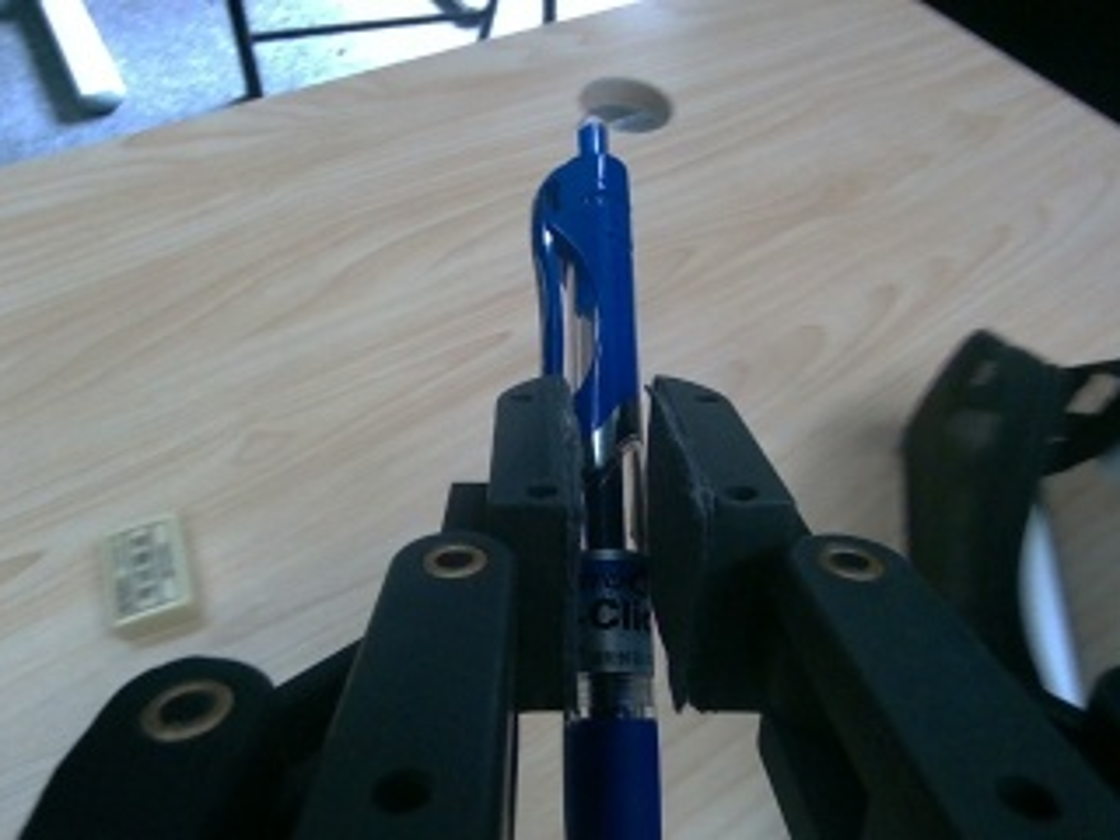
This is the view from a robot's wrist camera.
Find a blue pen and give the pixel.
(589, 316)

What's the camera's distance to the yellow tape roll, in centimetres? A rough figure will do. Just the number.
yellow tape roll not found

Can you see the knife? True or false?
false

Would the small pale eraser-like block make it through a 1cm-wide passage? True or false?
false

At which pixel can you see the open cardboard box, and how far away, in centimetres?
not visible

